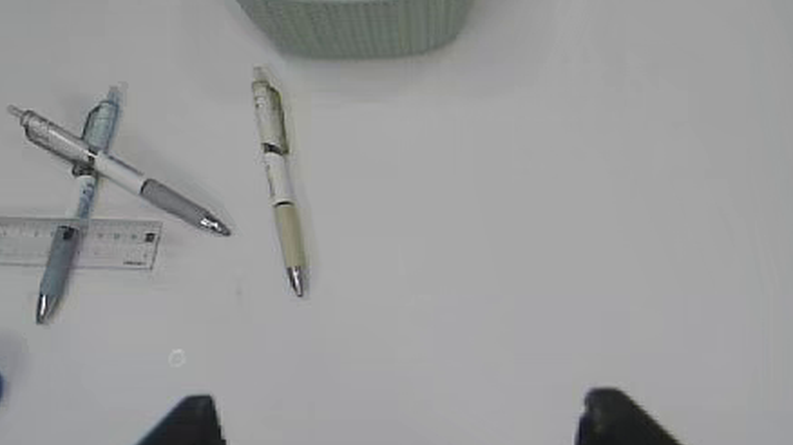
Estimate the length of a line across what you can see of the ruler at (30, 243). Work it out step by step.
Actual size ≈ 2.8 cm
Edges: (30, 264), (31, 217)
Size in pixels = √((31 − 30)² + (264 − 217)²) = 47 px
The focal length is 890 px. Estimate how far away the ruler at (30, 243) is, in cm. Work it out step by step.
Distance = focal length × actual size / size in pixels = 890 × 2.8 / 47 = 53.0 cm
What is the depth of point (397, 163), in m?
0.516
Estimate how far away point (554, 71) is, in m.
0.530
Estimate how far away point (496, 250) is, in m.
0.491
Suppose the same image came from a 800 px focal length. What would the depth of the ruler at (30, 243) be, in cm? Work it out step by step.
Distance = focal length × actual size / size in pixels = 800 × 2.8 / 47 = 47.7 cm
